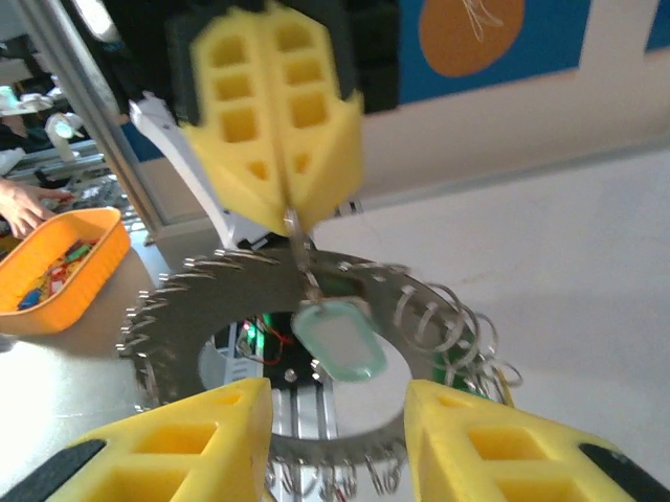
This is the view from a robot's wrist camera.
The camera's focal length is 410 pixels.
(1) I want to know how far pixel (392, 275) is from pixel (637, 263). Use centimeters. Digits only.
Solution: 54.8
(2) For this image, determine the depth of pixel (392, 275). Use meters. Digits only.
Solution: 0.117
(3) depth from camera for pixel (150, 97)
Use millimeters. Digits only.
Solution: 428
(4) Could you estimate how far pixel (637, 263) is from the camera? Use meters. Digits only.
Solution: 0.520
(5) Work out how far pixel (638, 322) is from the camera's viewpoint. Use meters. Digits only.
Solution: 0.458
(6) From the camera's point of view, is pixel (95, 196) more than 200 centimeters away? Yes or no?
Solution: No.
